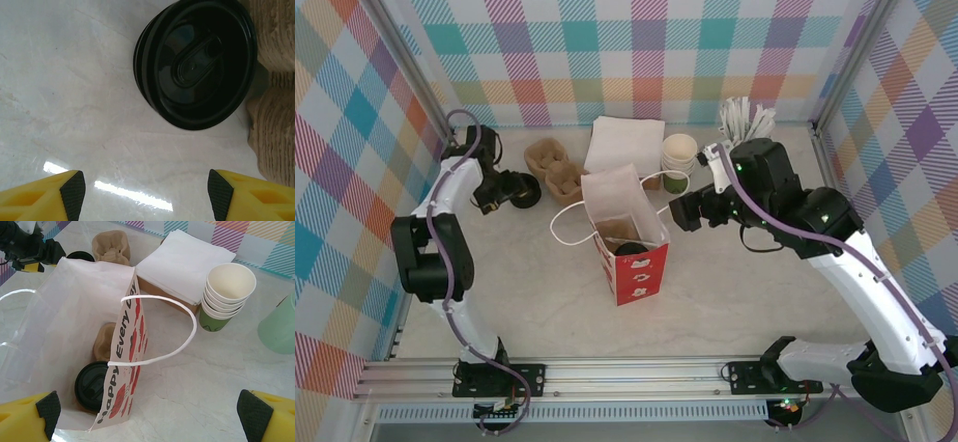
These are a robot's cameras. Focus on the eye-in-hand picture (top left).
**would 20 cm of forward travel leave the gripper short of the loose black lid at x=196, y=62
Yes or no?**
no

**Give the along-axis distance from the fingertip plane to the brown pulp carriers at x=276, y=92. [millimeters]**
about 67 mm

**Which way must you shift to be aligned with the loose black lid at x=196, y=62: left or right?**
right

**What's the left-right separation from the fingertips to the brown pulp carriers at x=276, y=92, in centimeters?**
10.5 cm right

